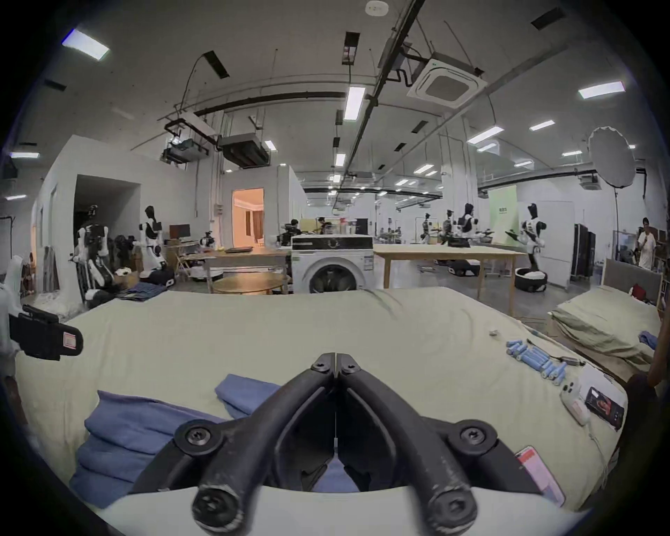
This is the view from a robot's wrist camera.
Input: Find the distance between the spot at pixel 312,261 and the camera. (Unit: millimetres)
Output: approximately 1370 mm
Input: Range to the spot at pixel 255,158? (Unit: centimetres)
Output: approximately 497 cm
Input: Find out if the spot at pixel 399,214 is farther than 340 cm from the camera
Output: yep
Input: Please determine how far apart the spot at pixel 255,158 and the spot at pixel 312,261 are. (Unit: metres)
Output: approximately 5.27 m
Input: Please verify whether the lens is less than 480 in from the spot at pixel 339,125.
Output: yep
